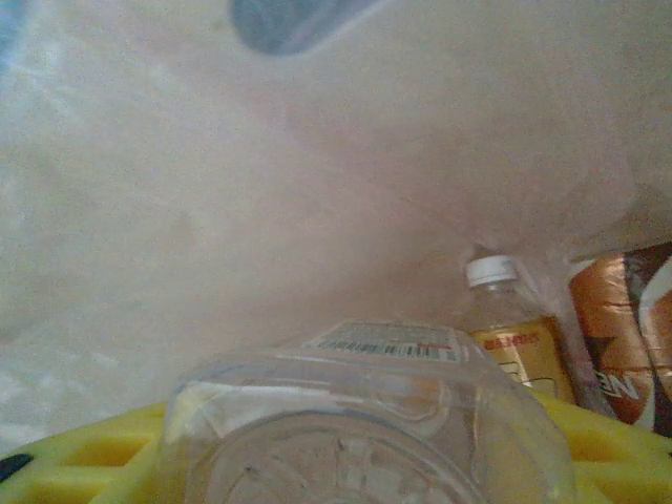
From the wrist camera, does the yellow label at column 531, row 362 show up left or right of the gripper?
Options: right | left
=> right
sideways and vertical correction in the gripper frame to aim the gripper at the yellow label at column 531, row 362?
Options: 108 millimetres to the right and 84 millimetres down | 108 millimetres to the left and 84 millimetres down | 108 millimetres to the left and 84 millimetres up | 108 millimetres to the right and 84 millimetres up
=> 108 millimetres to the right and 84 millimetres down
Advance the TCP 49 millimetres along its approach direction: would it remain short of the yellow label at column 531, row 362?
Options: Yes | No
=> Yes
